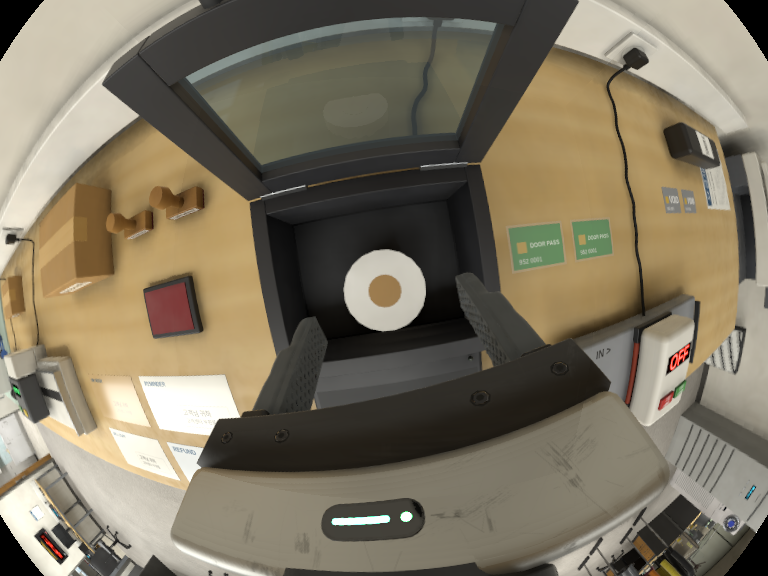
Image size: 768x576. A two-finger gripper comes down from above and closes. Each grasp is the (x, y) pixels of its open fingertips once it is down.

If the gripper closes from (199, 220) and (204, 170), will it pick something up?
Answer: No

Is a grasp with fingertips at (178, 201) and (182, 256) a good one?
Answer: No

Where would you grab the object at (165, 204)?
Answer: [[173, 174], [173, 227]]

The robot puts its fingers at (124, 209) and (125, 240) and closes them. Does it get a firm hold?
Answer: Yes

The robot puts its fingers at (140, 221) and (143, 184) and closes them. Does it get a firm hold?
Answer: No

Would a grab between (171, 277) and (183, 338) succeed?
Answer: Yes

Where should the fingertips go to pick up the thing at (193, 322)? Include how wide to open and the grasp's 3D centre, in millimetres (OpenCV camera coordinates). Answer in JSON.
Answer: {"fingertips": [[167, 278], [179, 338]], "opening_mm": 90, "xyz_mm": [-309, 31, 307]}

